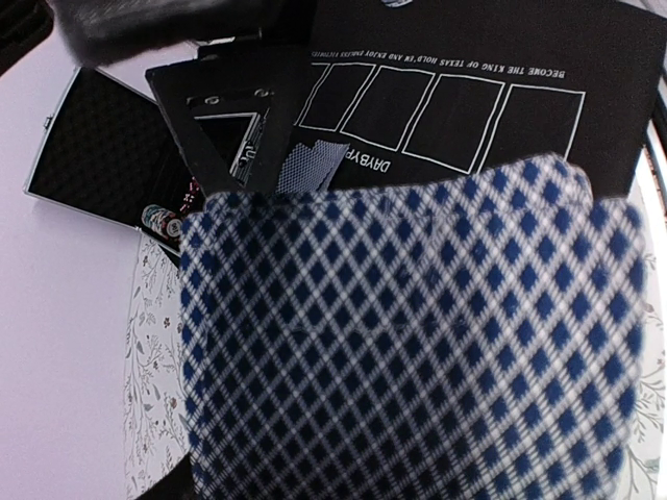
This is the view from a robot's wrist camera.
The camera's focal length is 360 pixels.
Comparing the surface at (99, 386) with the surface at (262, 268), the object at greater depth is the surface at (99, 386).
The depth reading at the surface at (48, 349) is 16 inches.
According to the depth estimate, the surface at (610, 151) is 8 inches from the camera.
